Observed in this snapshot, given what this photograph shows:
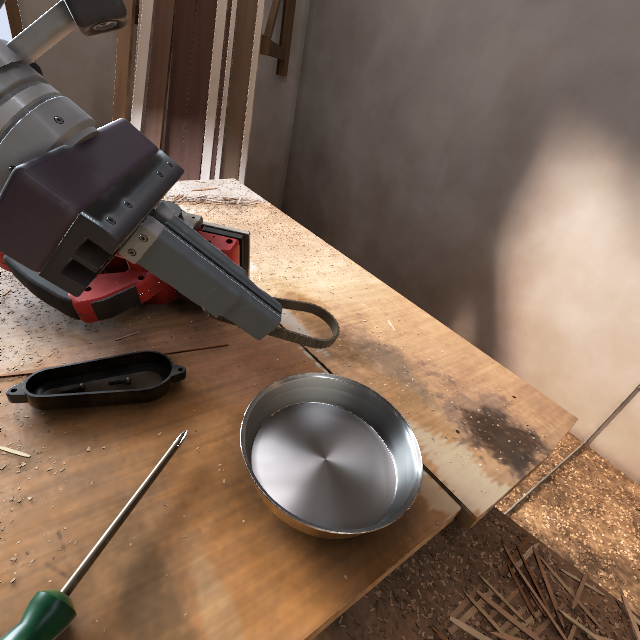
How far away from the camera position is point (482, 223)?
173.9cm

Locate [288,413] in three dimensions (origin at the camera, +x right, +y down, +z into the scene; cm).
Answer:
(-3.0, 8.8, 34.6)

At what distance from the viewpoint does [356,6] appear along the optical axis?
83.22 inches

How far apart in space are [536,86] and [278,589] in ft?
6.123

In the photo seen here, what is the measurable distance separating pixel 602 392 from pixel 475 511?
152.4 cm

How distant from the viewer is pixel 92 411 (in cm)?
32.4

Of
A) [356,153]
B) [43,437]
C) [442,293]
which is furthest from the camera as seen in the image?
[356,153]

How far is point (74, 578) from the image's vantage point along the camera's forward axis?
0.695 feet

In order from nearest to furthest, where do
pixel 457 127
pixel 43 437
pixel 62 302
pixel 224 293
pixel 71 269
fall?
pixel 71 269, pixel 224 293, pixel 43 437, pixel 62 302, pixel 457 127

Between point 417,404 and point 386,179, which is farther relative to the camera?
point 386,179

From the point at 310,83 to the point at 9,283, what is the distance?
8.808 feet

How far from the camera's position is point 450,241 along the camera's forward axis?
6.221ft

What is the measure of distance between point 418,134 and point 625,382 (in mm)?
1480

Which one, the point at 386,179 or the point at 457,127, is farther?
the point at 386,179

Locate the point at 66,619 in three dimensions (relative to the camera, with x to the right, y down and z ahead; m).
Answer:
(-0.136, 0.160, 0.196)

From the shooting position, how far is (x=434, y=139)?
73.37 inches

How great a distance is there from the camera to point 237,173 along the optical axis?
1.717 metres

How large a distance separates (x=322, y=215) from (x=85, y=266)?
2.667m

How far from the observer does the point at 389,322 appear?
1.777ft

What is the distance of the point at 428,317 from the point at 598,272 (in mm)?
1226

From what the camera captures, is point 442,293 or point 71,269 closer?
point 71,269

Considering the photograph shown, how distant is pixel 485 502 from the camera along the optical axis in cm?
32.5

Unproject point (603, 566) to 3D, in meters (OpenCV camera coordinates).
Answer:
(0.866, 0.753, 1.118)
